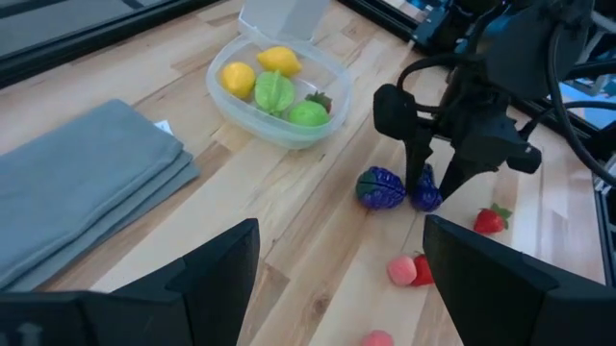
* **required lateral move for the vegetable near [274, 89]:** Left.
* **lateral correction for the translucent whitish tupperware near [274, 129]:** 5.1 cm left.
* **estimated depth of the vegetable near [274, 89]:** 37.6 cm.
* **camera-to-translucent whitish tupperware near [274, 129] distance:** 34.9 cm.
